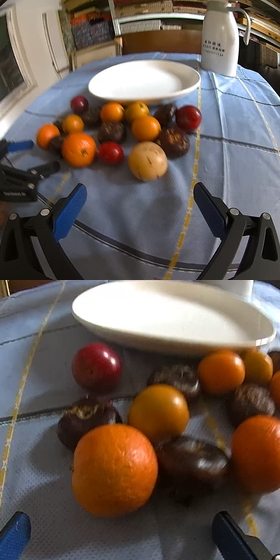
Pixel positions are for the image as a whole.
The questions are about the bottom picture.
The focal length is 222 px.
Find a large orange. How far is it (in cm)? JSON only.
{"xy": [115, 470], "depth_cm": 9.3}
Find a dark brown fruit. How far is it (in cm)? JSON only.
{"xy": [192, 460], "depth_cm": 10.5}
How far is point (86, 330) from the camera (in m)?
0.254
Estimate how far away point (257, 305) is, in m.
0.326
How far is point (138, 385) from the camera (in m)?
0.183
